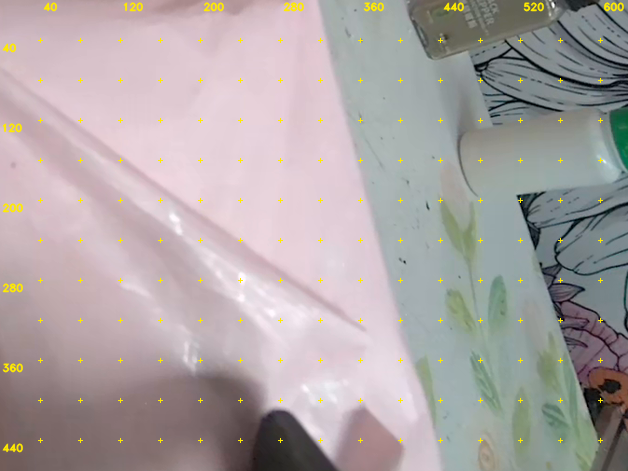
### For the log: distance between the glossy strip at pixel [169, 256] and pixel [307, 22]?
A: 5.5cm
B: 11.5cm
A

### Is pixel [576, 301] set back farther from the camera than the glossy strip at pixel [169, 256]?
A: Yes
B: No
A

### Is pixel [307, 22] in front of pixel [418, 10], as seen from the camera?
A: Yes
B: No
A

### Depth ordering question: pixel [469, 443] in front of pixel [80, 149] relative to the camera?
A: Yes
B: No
B

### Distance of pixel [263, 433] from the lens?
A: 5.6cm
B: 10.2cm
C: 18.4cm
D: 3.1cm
B

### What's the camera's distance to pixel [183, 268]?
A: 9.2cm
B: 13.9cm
A

